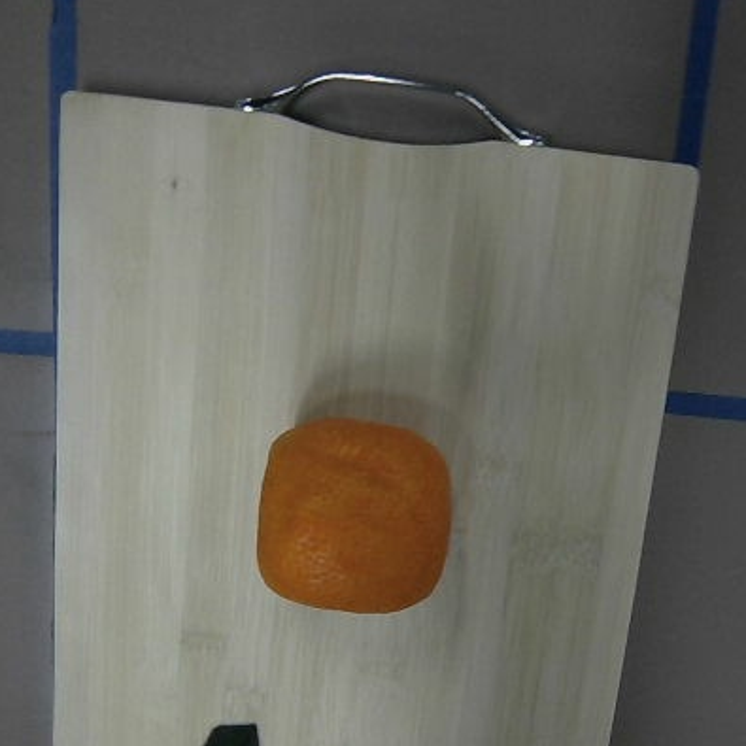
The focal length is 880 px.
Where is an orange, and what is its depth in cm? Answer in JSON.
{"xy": [356, 491], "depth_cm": 29.7}
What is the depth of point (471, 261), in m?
0.342
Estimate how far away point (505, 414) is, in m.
0.356
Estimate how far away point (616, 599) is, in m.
0.377
